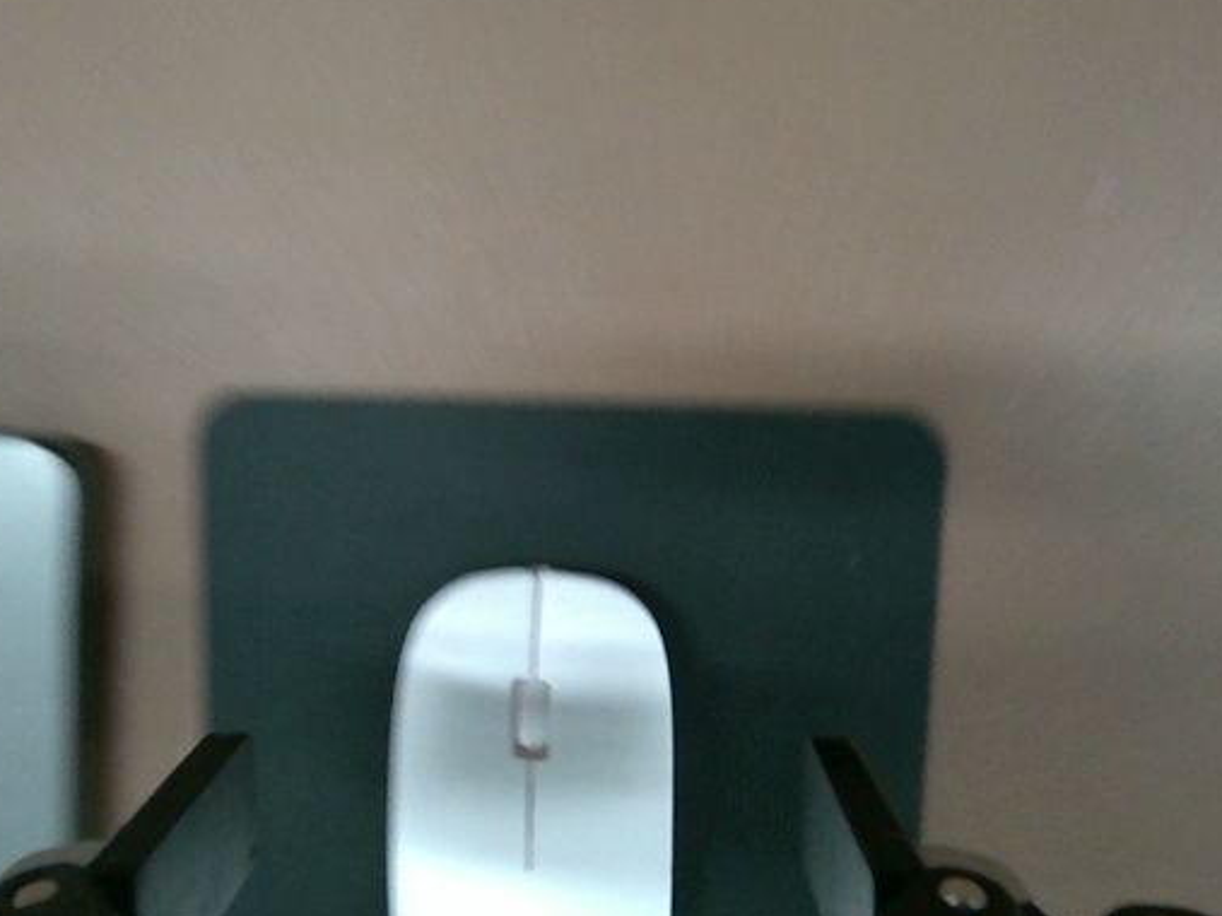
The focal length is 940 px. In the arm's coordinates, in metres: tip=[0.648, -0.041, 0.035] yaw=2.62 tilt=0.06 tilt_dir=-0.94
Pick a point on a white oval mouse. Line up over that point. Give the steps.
White oval mouse: at (529, 765)
Where the gripper would land: (543, 738)
Offset right in the picture ≈ -0.004 m
Offset up in the picture ≈ -0.006 m
Picture right, in the arm's axes = (cos(yaw), sin(yaw)) = (cos(2.62), sin(2.62)) = (-0.867, 0.498)
Picture up, in the arm's axes = (-sin(yaw), cos(yaw)) = (-0.498, -0.867)
Move = offset right × picture right + offset up × picture up = -0.004 × (-0.867, 0.498) + (-0.006) × (-0.498, -0.867) = (0.006, 0.003) m
Goal = tip + move = (0.648, -0.041) + (0.006, 0.003) = (0.654, -0.038) m
Distance to move = √(0.006² + 0.003²) = 0.007 m
Lined up before the move (within 0.02 m)? 0.007 < 0.02, so yes
